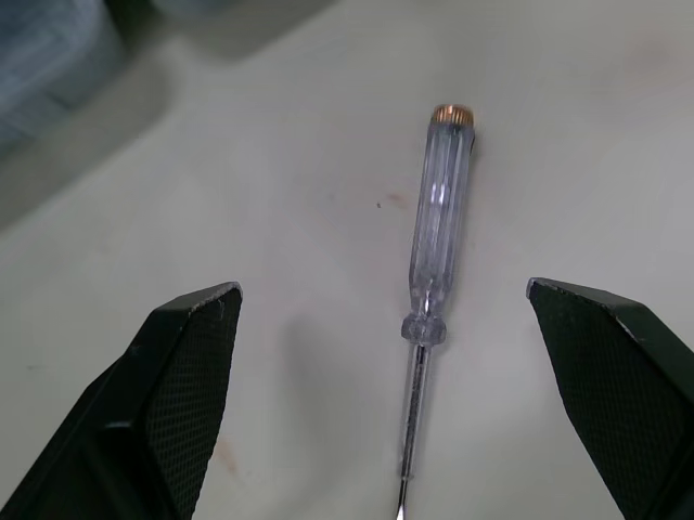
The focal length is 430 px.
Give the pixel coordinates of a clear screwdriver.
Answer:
(439, 216)

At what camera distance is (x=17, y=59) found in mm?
112

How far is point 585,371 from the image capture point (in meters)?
0.08

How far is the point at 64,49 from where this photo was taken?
0.367 ft

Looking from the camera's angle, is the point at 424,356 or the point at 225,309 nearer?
the point at 225,309

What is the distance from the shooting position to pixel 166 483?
61 mm

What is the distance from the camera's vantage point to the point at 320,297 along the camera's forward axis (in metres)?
0.13

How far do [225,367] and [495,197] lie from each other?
0.299 feet

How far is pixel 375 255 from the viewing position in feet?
0.42

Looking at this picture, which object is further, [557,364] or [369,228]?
[369,228]

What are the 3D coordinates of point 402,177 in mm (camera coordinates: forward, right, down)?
(129, 17, -25)

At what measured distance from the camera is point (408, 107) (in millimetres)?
130

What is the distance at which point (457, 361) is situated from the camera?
0.12 meters

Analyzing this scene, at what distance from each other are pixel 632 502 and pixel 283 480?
0.09 m

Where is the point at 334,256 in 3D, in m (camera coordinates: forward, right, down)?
(0.128, -0.004, -0.001)

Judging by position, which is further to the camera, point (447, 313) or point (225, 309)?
point (447, 313)

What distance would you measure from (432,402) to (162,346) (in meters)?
0.08

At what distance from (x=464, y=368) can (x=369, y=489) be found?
45 mm
